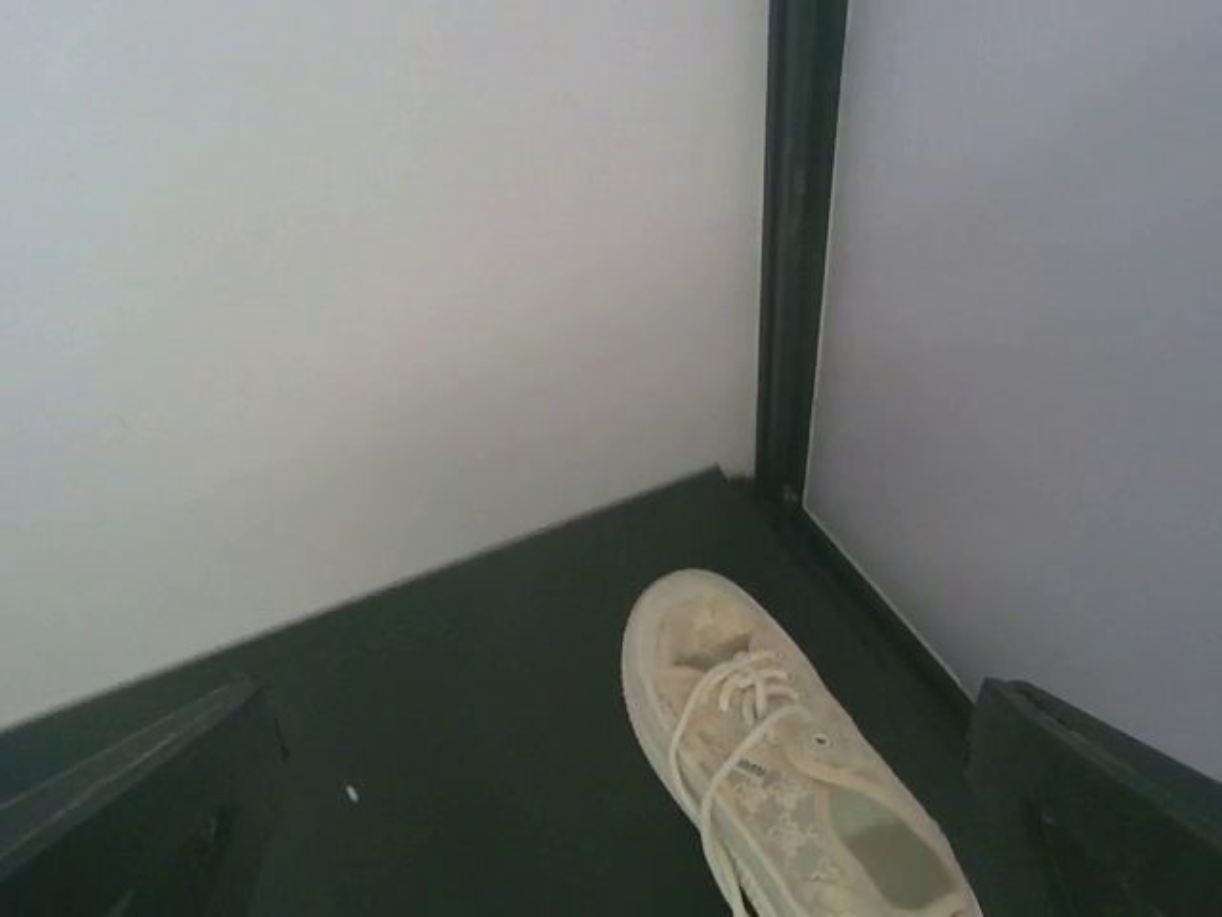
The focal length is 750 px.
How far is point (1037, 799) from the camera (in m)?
0.079
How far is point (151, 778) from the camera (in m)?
0.070
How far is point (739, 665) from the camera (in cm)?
38.1
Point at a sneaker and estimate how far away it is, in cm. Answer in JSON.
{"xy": [812, 831], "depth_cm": 31.5}
